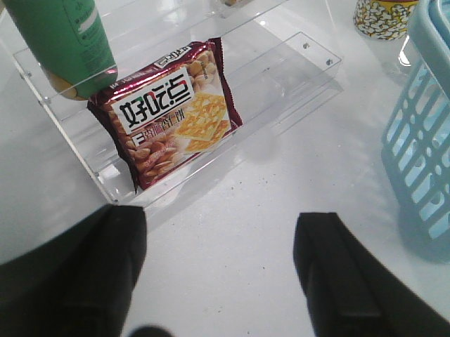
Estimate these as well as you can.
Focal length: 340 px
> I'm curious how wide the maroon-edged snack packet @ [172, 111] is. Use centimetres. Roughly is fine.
Close to 13 cm.
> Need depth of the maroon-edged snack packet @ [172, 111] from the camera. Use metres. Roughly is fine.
It's roughly 0.34 m from the lens.
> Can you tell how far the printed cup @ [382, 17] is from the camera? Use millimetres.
Looks like 503 mm.
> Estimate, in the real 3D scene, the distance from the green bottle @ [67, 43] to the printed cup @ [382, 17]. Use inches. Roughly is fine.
Somewhere around 17 in.
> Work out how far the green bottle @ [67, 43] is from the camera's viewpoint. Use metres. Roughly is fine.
It's about 0.28 m away.
